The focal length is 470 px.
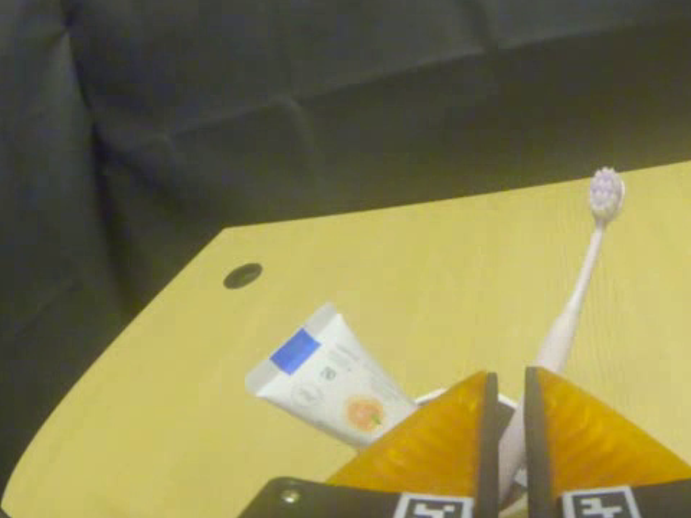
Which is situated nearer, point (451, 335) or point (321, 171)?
point (451, 335)

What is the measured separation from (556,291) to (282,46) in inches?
20.21

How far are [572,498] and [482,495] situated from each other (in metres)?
0.018

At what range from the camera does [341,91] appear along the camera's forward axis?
1.927ft

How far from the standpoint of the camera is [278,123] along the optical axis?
667 mm

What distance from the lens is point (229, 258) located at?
2.143 feet

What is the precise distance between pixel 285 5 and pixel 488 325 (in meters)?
0.534

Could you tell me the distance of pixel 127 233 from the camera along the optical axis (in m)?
1.059

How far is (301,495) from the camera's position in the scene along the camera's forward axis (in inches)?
3.19

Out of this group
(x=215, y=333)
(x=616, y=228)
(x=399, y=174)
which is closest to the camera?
(x=616, y=228)

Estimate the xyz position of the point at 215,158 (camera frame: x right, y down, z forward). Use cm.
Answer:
(-23.4, -18.1, 77.7)

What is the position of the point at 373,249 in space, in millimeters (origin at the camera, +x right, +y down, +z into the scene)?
(32, -12, 527)

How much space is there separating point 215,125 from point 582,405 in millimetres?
744

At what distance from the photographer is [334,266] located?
52.4 cm

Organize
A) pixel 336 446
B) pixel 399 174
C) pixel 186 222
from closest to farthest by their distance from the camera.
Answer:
pixel 336 446, pixel 399 174, pixel 186 222

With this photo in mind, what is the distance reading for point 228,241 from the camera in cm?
71.7

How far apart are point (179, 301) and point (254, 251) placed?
13.4 centimetres

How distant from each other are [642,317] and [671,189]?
0.218 m

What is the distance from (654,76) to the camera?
1.279ft

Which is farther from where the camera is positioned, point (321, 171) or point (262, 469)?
point (321, 171)

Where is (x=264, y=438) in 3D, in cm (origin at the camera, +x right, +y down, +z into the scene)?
(-7.1, 15.4, 33.1)

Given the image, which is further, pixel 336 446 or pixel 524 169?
pixel 524 169

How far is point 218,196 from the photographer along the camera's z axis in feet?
2.705
